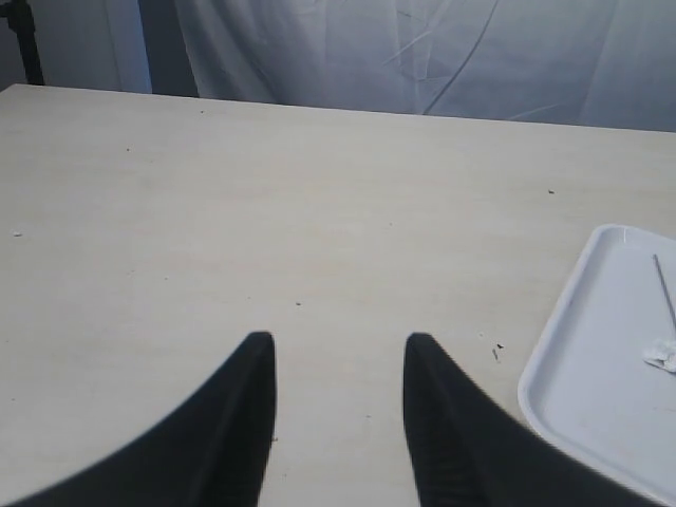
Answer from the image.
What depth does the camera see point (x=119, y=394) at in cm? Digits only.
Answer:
26.8
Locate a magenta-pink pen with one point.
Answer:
not found
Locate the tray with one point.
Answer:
(x=560, y=360)
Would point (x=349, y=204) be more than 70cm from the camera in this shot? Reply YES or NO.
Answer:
NO
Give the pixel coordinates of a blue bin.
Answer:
not found
